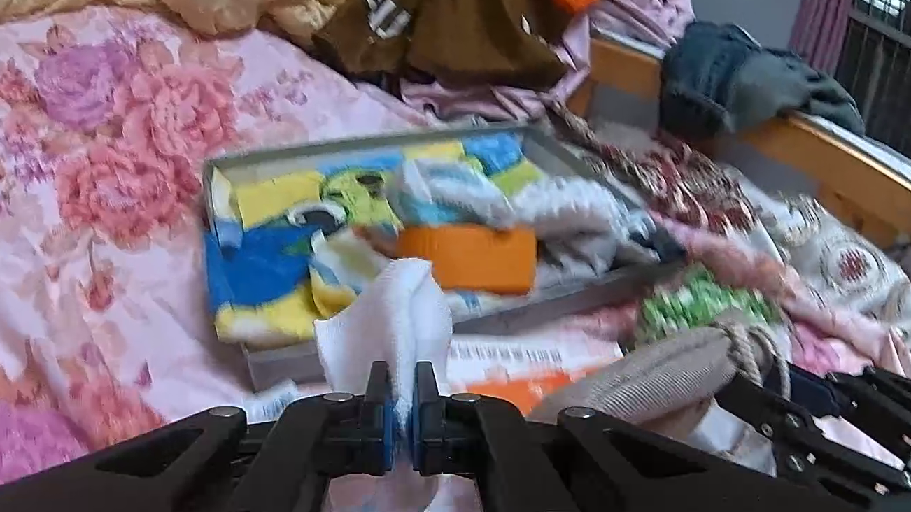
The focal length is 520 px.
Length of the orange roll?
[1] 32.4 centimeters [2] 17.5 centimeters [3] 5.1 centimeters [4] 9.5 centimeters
4

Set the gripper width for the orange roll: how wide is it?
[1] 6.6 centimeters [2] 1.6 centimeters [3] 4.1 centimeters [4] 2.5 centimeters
3

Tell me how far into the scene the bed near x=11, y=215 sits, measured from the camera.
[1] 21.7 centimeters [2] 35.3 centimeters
2

